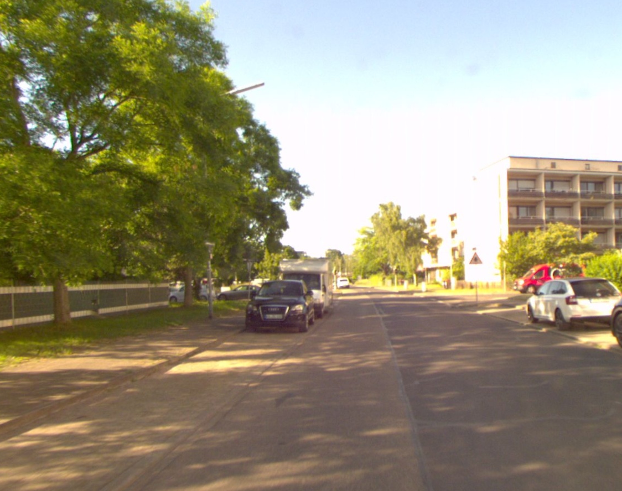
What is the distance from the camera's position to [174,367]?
1032cm

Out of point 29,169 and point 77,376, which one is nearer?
point 77,376

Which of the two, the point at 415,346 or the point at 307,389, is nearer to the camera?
the point at 307,389

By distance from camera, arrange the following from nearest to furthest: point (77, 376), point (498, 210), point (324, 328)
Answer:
1. point (77, 376)
2. point (324, 328)
3. point (498, 210)

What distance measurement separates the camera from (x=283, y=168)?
26.6 metres

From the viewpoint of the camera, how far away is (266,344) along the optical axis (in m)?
13.8

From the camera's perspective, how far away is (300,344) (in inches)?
537

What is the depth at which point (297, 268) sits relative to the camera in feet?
73.0

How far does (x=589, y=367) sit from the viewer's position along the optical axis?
27.3 ft

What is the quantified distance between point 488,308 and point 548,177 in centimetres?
3218

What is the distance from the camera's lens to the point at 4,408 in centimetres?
704

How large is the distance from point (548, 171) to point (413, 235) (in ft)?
73.4

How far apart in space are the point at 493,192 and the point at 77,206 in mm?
46685

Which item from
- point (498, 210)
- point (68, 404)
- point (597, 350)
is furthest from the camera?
point (498, 210)

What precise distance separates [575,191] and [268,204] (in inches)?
1591

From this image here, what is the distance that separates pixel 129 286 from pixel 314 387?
18589 mm

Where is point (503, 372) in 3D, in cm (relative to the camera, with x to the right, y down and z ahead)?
(334, 219, 813)

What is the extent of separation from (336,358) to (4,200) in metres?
6.95

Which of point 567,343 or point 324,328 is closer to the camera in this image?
point 567,343

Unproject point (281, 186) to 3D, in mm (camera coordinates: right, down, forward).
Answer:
(-1133, -2675, 24017)

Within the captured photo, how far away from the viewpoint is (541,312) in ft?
47.2

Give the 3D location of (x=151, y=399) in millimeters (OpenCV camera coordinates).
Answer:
(-2327, 2348, 7861)

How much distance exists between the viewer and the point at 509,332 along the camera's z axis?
14.0 metres
